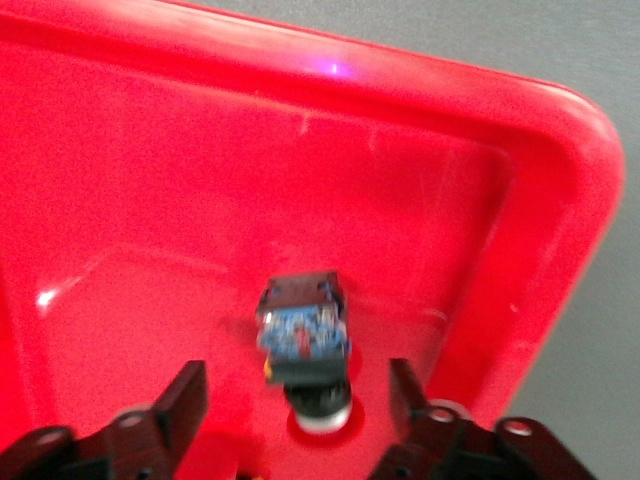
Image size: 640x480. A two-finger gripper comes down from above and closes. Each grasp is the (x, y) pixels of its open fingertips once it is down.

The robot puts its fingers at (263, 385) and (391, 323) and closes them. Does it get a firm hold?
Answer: Yes

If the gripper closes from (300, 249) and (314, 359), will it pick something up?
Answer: No

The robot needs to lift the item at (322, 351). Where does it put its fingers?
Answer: [[254, 348], [376, 338]]

